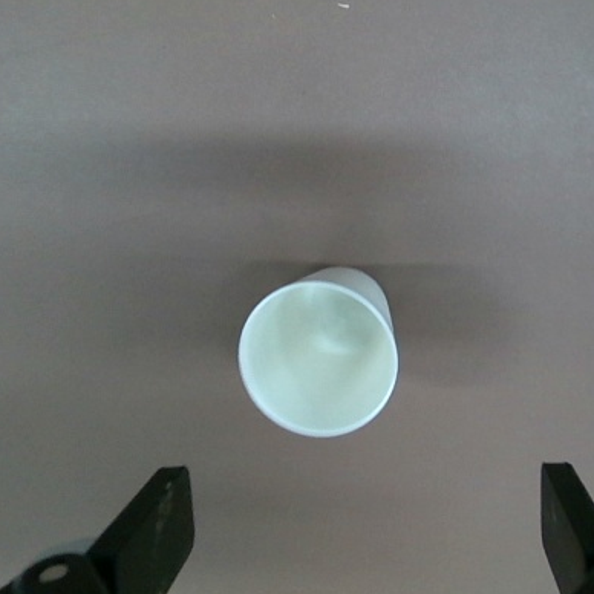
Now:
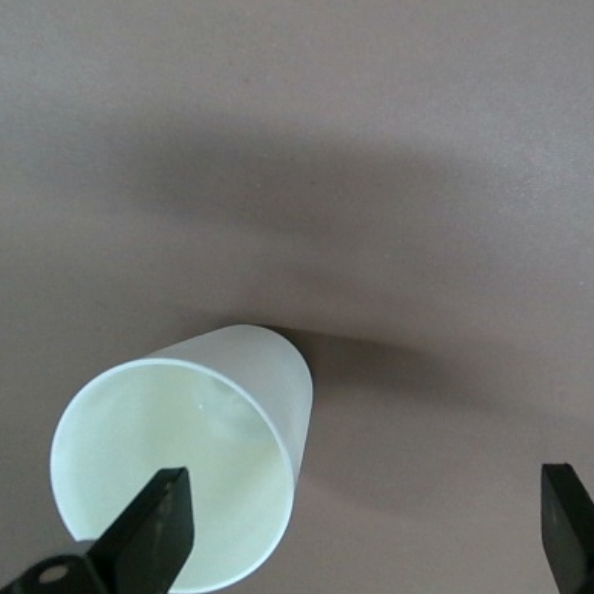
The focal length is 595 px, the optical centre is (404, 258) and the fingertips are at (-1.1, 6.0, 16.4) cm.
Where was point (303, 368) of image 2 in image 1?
[379, 290]
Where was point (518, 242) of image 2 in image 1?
[516, 176]
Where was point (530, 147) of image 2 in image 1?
[514, 104]
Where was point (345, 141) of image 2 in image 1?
[381, 124]
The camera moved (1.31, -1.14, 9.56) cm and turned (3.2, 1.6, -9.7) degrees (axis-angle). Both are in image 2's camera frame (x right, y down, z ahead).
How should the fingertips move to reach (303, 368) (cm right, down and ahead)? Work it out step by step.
Match in image 1: (379, 290)
Lens distortion: small
Without the rotation = (379, 290) rotated by (-3.2, -1.6, 9.7) degrees = (354, 317)
Disparity in x = 354 - 303 = 51 px
Pixels from centre = 354 - 404 = -50 px
Depth = (focal length × move right - pixels from centre × move ahead) / disparity = (595 × 1.31 - (-50) × 9.56) / 51 = (779.45 - (-478)) / 51 = 1257.45 / 51 = 24.7 cm
Right of the camera = (x - centre x) × depth / focal length = (303 - 404) × 24.7 / 595 = -4.2 cm
Down from the camera = (y - centre y) × depth / focal length = (368 - 258) × 24.7 / 595 = 4.6 cm
From the fingertips = (right, down, depth) - fingertips = (-4.2, 4.6, 24.7) - (-1.1, 6.0, 16.4) = (-3.1, -1.4, 8.3) cm
Between the fingers? no
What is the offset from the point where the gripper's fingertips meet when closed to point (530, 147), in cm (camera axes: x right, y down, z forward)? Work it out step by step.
Match in image 1: (514, 104)
Lens distortion: small
Without the rotation = (514, 104) rotated by (-3.2, -1.6, 9.7) degrees = (517, 158)
Disparity in x = 517 - 530 = -13 px
Pixels from centre = 517 - 404 = 113 px
Depth = (focal length × move right - pixels from centre × move ahead) / disparity = (595 × 1.31 - 113 × 9.56) / (-13) = (779.45 - 1080.28) / (-13) = -300.83 / (-13) = 23.1 cm
Right of the camera = (x - centre x) × depth / focal length = (530 - 404) × 23.1 / 595 = 4.9 cm
Down from the camera = (y - centre y) × depth / focal length = (147 - 258) × 23.1 / 595 = -4.3 cm
From the fingertips = (right, down, depth) - fingertips = (4.9, -4.3, 23.1) - (-1.1, 6.0, 16.4) = (6.0, -10.3, 6.7) cm
Between the fingers? no
